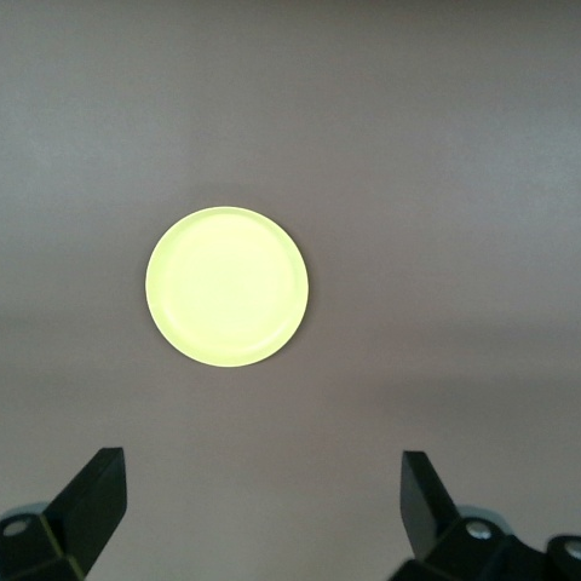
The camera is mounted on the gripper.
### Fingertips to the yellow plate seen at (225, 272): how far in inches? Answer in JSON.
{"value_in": 15.6}

